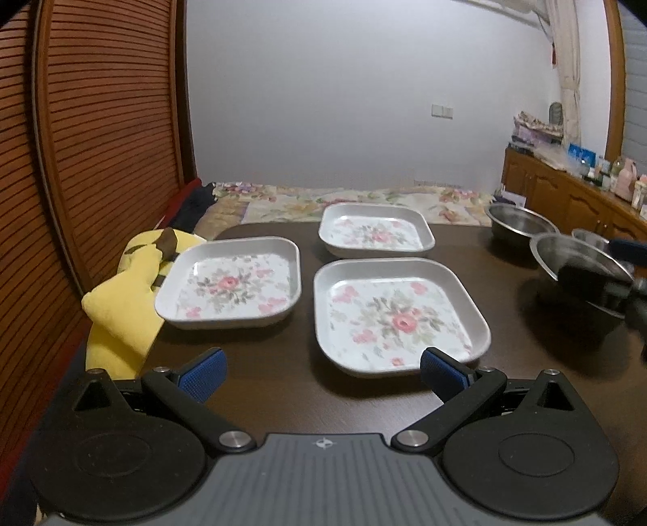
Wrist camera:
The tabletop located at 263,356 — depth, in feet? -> From the lens, the tabletop located at 263,356 is about 0.8 ft away.
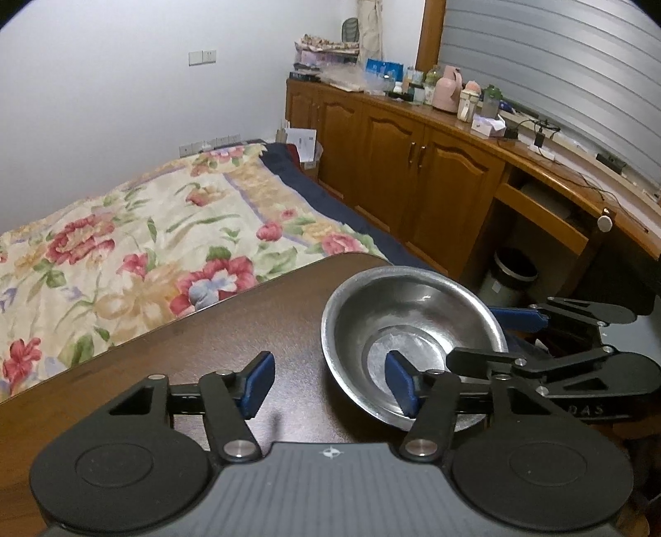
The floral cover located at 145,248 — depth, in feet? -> From the lens, the floral cover located at 145,248 is about 2.3 ft away.
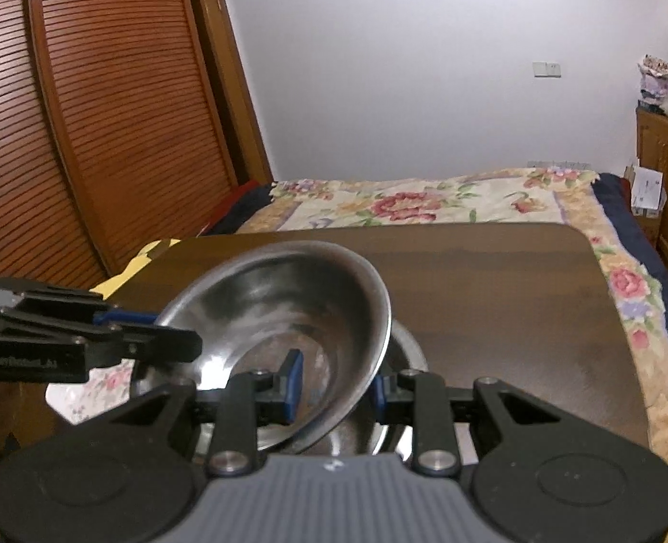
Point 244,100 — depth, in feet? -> From the lens, point 244,100 is about 7.3 ft away.
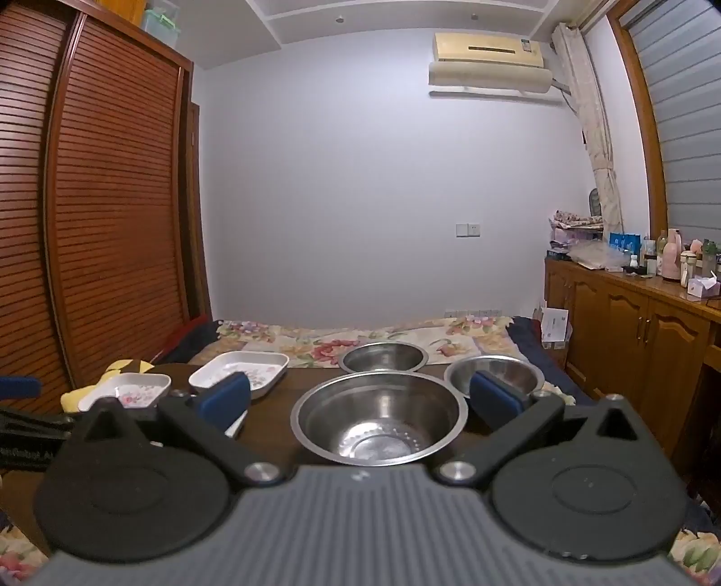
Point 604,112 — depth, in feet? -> From the lens, point 604,112 is about 5.0 ft away.
